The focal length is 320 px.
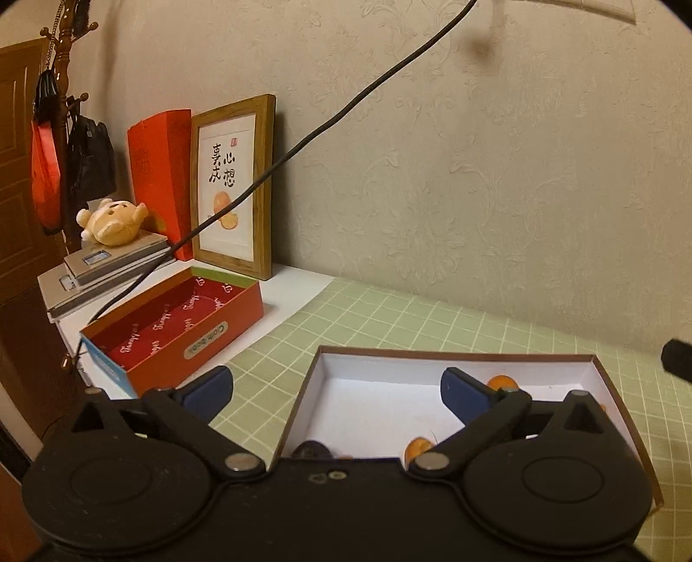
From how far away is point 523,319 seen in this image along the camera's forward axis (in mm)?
453

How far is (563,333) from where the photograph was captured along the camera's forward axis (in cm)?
39.9

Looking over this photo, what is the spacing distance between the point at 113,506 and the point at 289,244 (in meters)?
0.626

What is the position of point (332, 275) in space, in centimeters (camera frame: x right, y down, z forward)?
(-1.5, -3.4, 62.4)

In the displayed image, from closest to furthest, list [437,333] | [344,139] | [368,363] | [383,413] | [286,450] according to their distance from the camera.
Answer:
[286,450]
[383,413]
[368,363]
[437,333]
[344,139]

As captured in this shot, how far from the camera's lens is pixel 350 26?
1.264 feet

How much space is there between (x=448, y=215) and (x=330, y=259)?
0.792 feet

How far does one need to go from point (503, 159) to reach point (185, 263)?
0.688m

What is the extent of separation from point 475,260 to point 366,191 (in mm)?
206

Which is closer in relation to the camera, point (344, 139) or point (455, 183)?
point (455, 183)

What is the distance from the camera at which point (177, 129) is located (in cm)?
59.3

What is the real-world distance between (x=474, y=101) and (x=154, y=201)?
2.405 feet

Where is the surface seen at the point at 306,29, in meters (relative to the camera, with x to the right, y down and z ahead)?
(-0.058, -0.460, 0.420)

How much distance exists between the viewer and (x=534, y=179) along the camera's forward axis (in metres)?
0.364

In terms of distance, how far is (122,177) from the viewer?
94.6cm

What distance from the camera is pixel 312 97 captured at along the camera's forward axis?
480 millimetres

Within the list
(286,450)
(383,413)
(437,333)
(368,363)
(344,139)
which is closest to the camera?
(286,450)

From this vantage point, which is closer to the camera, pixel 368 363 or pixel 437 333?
pixel 368 363

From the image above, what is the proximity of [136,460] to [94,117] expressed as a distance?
1.603 m

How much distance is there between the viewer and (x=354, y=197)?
20.79 inches

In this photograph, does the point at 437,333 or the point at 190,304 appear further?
the point at 190,304

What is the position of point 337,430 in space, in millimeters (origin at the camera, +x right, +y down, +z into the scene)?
(-2, 134, 296)

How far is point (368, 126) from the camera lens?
458 mm
